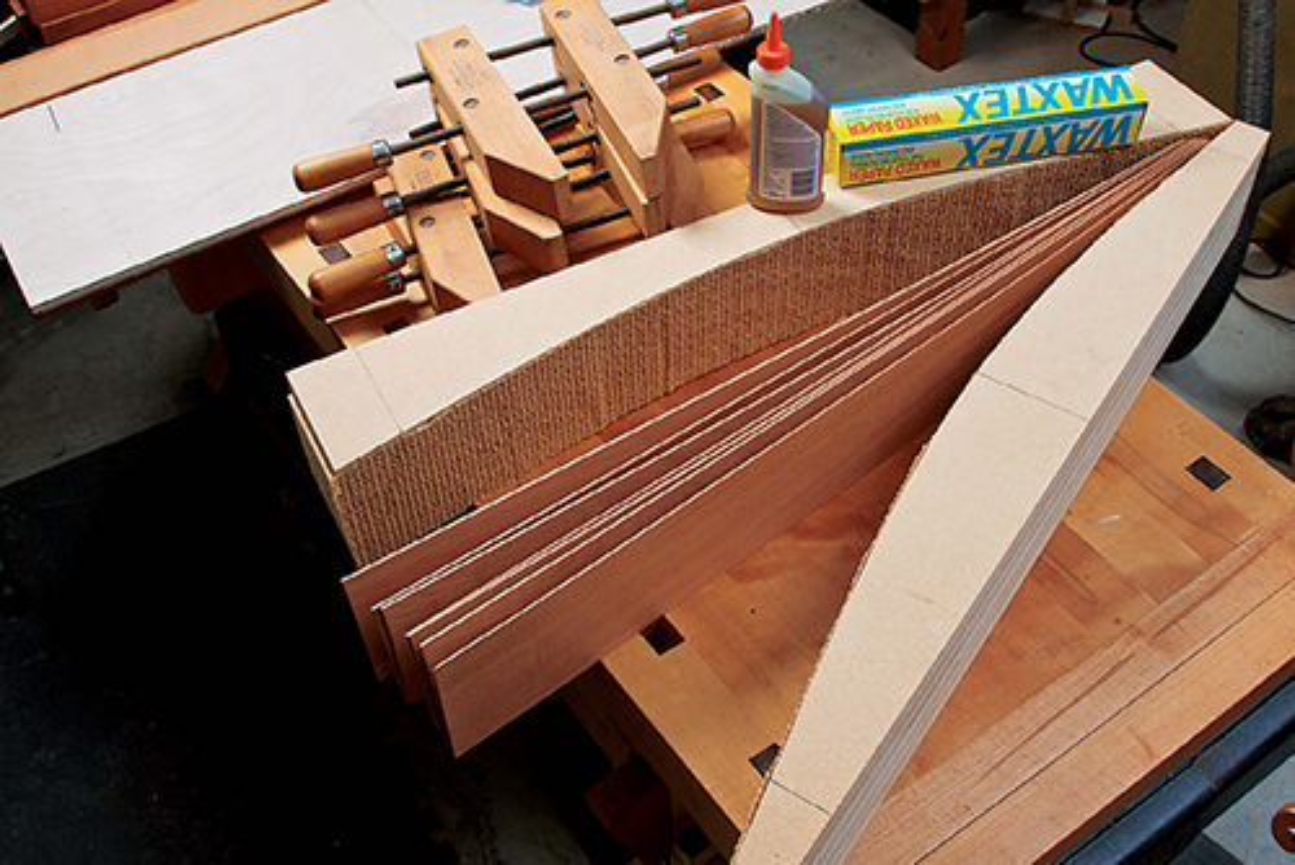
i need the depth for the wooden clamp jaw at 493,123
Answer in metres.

About 1.48 meters

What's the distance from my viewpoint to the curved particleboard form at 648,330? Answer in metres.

About 1.39 meters

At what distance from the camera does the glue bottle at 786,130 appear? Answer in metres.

About 1.37 meters

